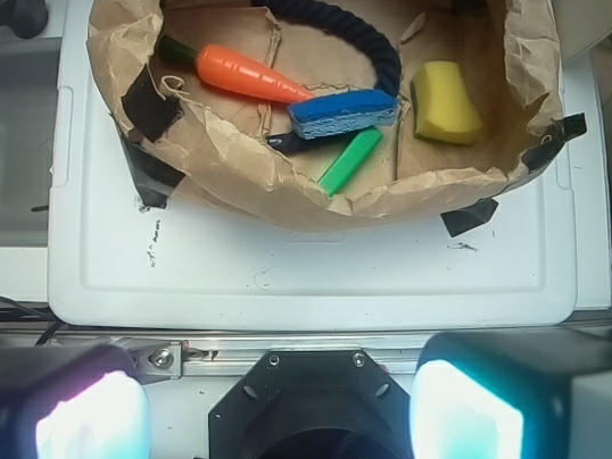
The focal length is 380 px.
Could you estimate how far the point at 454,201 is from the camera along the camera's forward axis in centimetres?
18.5

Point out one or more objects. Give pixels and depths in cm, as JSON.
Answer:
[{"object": "white lid", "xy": [306, 270], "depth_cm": 28.4}]

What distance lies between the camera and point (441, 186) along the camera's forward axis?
17.1 cm

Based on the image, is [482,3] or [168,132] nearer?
[168,132]

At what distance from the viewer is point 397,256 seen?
0.953ft

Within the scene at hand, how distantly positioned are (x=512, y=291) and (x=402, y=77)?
186 mm

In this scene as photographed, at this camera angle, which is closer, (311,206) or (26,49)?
(311,206)

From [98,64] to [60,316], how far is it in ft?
0.628

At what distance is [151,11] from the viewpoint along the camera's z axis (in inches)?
7.43

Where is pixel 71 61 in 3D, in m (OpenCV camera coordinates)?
(-0.191, -0.139, 0.283)

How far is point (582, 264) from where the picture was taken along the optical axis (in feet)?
0.993

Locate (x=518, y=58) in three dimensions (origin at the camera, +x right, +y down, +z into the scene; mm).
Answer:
(117, -94, 210)

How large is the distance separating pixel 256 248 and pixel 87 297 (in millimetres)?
135

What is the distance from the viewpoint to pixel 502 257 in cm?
29.8

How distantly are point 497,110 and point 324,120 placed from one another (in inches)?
5.44

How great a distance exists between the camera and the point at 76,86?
11.08 inches

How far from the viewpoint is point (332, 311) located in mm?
282
